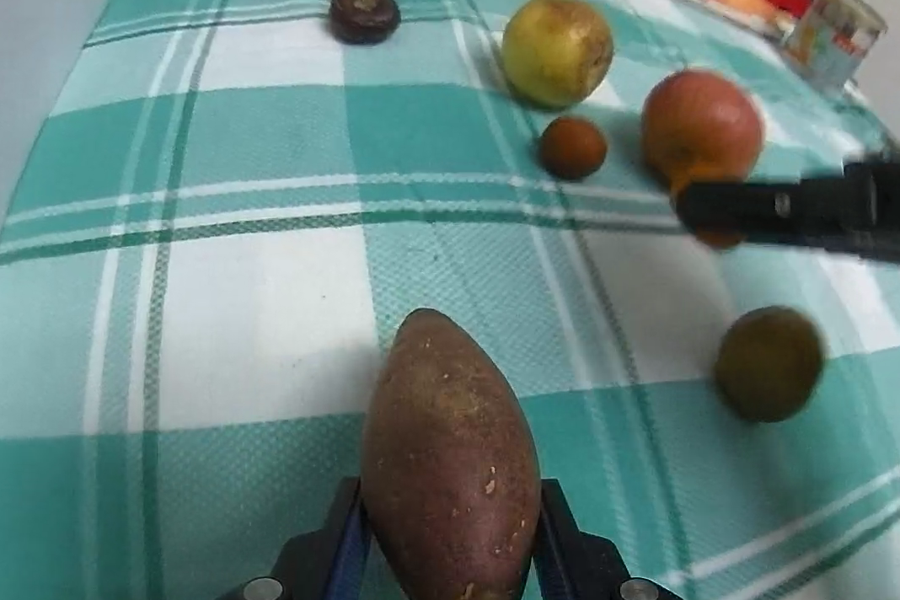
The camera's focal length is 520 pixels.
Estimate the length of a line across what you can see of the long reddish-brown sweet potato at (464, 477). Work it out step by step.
Physical size ≈ 3.8 cm
Edges: (361, 473), (541, 481)
Apparent size = √((541 - 361)² + (481 - 473)²) = 180 px
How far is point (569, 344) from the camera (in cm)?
19.3
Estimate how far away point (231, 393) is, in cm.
15.9
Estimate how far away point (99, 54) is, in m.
0.224
